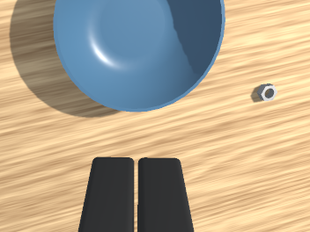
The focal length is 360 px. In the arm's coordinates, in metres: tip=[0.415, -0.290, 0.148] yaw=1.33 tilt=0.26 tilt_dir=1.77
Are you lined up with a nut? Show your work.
Nut: at (270, 93)
Spot straight below the gripper: (72, 50)
Gap right in the picture: about 0.204 m
Gap up in the picture: about -0.055 m
Picture right, in the arm's axes = (cos(yaw), sin(yaw)) = (cos(1.33), sin(1.33)) = (0.238, 0.971)
Picture up, in the arm's axes = (-sin(yaw), cos(yaw)) = (-0.971, 0.238)
Move = gap right * picture right + gap up * picture up = 0.204 * (0.238, 0.971) + (-0.055) * (-0.971, 0.238) = (0.102, 0.185) m
New position = tip + move = (0.415, -0.290) + (0.102, 0.185) = (0.517, -0.105) m
Distance to move = sqrt(0.102^2 + 0.185^2) = 0.211 m
Lined up (within 0.02 m)? 0.211 >= 0.02, so no
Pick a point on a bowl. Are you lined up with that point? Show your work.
Bowl: at (139, 21)
Spot straight below the gripper: (72, 50)
Gap right in the picture: about 0.063 m
Gap up in the picture: about 0.022 m
Picture right, in the arm's axes = (cos(yaw), sin(yaw)) = (cos(1.33), sin(1.33)) = (0.238, 0.971)
Picture up, in the arm's axes = (-sin(yaw), cos(yaw)) = (-0.971, 0.238)
Move = gap right * picture right + gap up * picture up = 0.063 * (0.238, 0.971) + 0.022 * (-0.971, 0.238) = (-0.006, 0.066) m
New position = tip + move = (0.415, -0.290) + (-0.006, 0.066) = (0.409, -0.224) m
Distance to move = sqrt((-0.006)^2 + 0.066^2) = 0.066 m
Lined up (within 0.02 m)? 0.066 >= 0.02, so no
